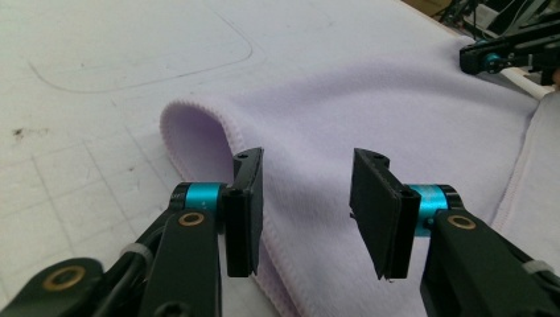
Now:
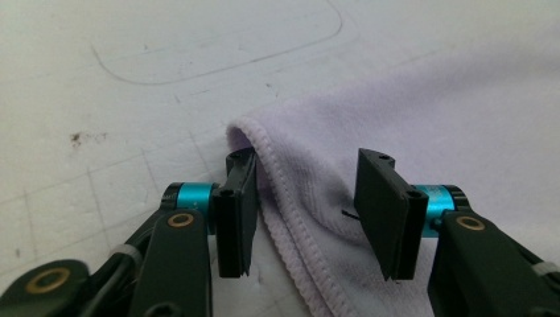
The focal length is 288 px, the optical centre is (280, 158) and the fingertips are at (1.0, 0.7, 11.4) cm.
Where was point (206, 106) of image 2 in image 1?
[140, 108]
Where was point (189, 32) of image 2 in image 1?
[122, 54]
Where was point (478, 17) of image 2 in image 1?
[357, 48]
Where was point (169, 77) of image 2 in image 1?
[105, 87]
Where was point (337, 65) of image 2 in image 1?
[248, 79]
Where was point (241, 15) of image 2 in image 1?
[167, 42]
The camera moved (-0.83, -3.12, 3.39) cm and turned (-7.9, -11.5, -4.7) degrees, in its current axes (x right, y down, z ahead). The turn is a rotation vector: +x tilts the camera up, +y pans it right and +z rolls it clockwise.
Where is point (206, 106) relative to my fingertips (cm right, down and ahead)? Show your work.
Same point in image 1: (140, 108)
Lens distortion: small
With the camera's turn undone = (140, 108) rotated by (7.9, 11.5, 4.7) degrees = (208, 62)
Disparity in y = 62 − 106 = -44 px
Pixels from centre = 62 − 158 = -96 px
Depth = (focal length × move down − pixels from centre × move ahead) ÷ disparity = (288 × (-3.12) − (-96) × 3.39) ÷ (-44) = (-898.56 − (-325.44)) ÷ (-44) = -573.12 ÷ (-44) = 13.0 cm
Right of the camera = (x − centre x) × depth ÷ focal length = (206 − 280) × 13.0 ÷ 288 = -3.3 cm
Down from the camera = (y − centre y) × depth ÷ focal length = (106 − 158) × 13.0 ÷ 288 = -2.3 cm
Offset = (right, down, depth) − fingertips = (-3.3, -2.3, 13.0) − (1.0, 0.7, 11.4) = (-4.3, -3.0, 1.6) cm
Between the fingers? no
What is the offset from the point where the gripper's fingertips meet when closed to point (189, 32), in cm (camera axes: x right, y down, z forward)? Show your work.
Same point in image 1: (122, 54)
Lens distortion: small
With the camera's turn undone = (122, 54) rotated by (7.9, 11.5, 4.7) degrees = (194, 7)
Disparity in y = 7 − 32 = -25 px
Pixels from centre = 7 − 158 = -151 px
Depth = (focal length × move down − pixels from centre × move ahead) ÷ disparity = (288 × (-3.12) − (-151) × 3.39) ÷ (-25) = (-898.56 − (-511.89)) ÷ (-25) = -386.67 ÷ (-25) = 15.5 cm
Right of the camera = (x − centre x) × depth ÷ focal length = (189 − 280) × 15.5 ÷ 288 = -4.9 cm
Down from the camera = (y − centre y) × depth ÷ focal length = (32 − 158) × 15.5 ÷ 288 = -6.8 cm
Offset = (right, down, depth) − fingertips = (-4.9, -6.8, 15.5) − (1.0, 0.7, 11.4) = (-5.9, -7.5, 4.1) cm
Between the fingers? no
